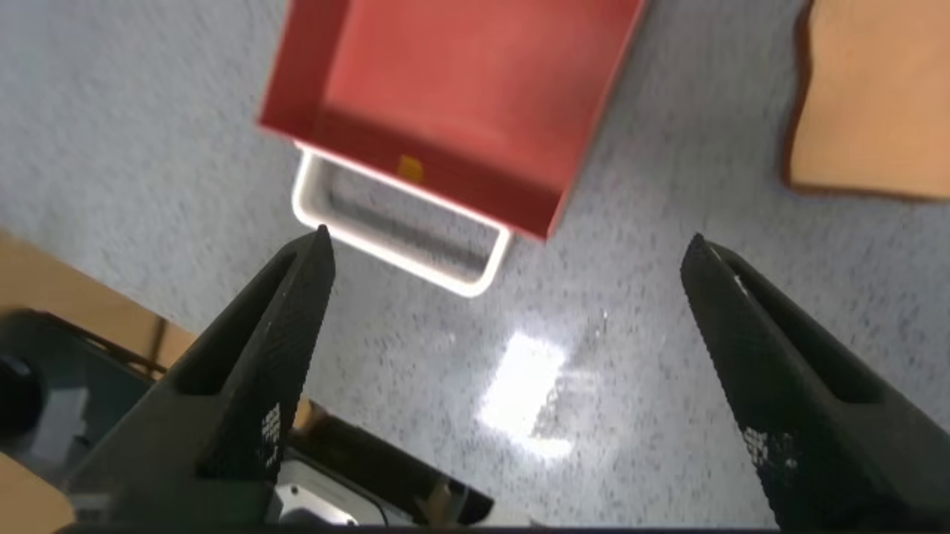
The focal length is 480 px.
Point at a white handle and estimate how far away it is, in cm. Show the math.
Position in the image: (460, 284)
Opposite edges: (297, 178), (498, 267)
Size in the image = √((498 - 297)² + (267 - 178)²) = 220 px
Physical size ≈ 14.8 cm
Depth = focal length × physical size / size in the image = 480 × 14.8 / 220 = 32.3 cm
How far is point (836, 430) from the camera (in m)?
0.070
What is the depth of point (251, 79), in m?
0.366
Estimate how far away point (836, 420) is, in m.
0.072
